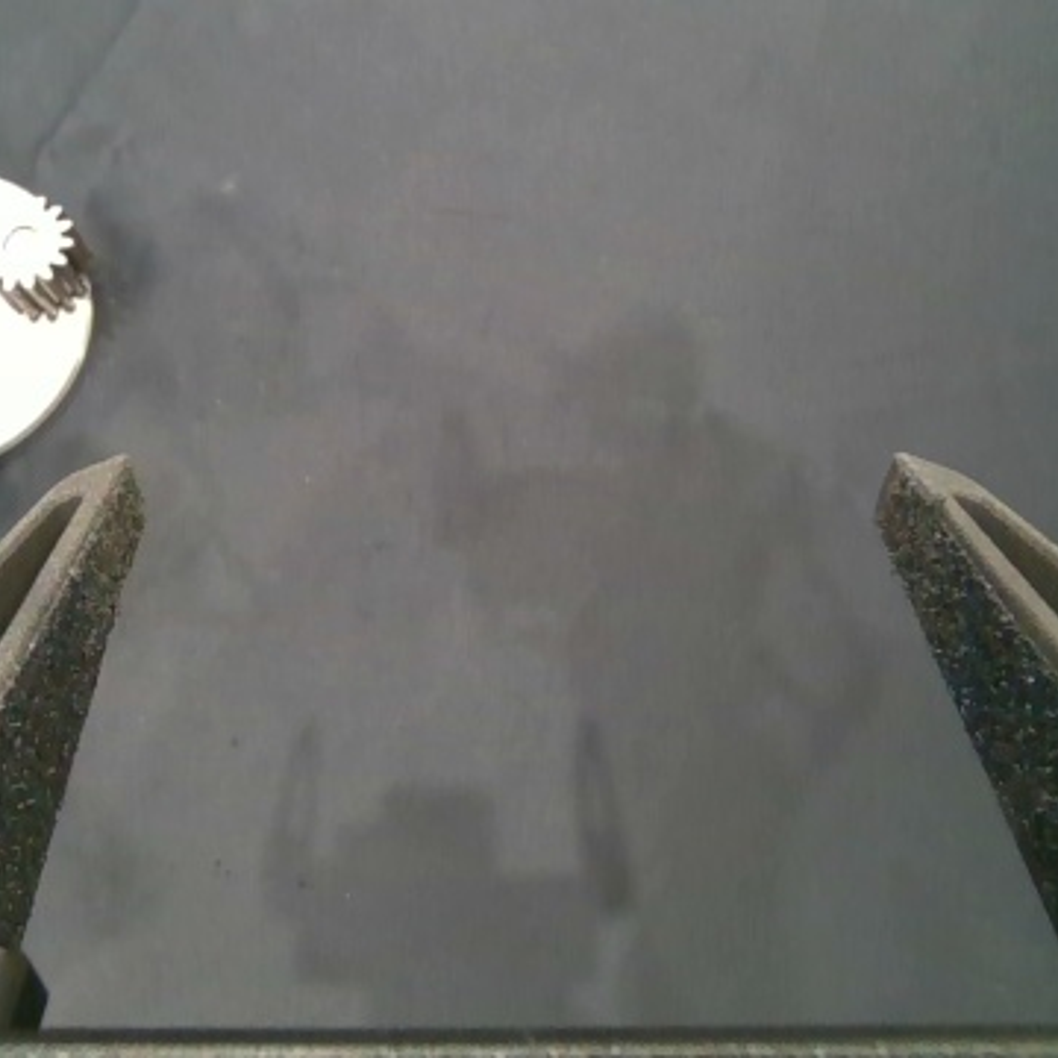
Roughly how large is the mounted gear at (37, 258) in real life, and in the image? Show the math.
True span: about 3.8 cm
Endpoints: (11, 230), (75, 299)
Apparent span = sqrt((75 - 11)^2 + (299 - 230)^2) = 94 px
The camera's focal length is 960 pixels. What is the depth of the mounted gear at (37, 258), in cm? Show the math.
Distance from the camera = focal length * true span / apparent span = 960 * 3.8 / 94 = 38.8 cm
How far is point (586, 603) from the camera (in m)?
0.377
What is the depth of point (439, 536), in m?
0.384
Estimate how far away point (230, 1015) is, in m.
0.342
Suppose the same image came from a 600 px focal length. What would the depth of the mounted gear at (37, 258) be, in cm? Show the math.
Distance from the camera = focal length * true span / apparent span = 600 * 3.8 / 94 = 24.3 cm
